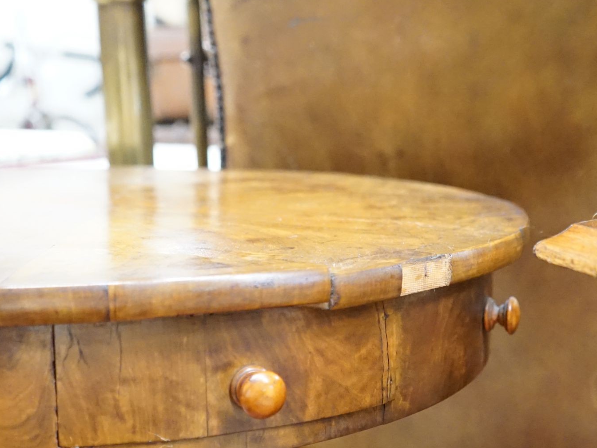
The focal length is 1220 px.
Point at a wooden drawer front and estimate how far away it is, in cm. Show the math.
Location: (204, 366)
Edges: (58, 390), (380, 353)
Size in pixels = sqrt((380 - 58)^2 + (390 - 353)^2) = 324 px
Real size ≈ 20.0 cm
Depth = focal length * real size / size in pixels = 1220 * 20.0 / 324 = 75.3 cm
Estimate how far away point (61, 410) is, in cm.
74.0
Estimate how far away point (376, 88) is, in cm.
122.8
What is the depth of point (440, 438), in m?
1.27
